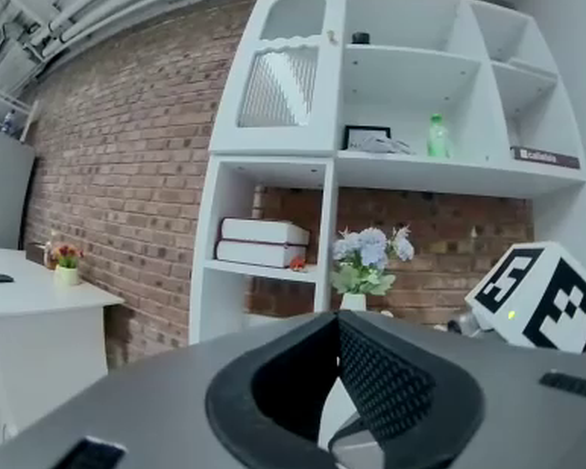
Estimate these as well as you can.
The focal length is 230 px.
* **depth reading for point (192,331):** 515 mm
* **point (134,152) depth from viewpoint:** 1015 mm
* **proximity winner point (272,170) vs point (407,195):** point (272,170)
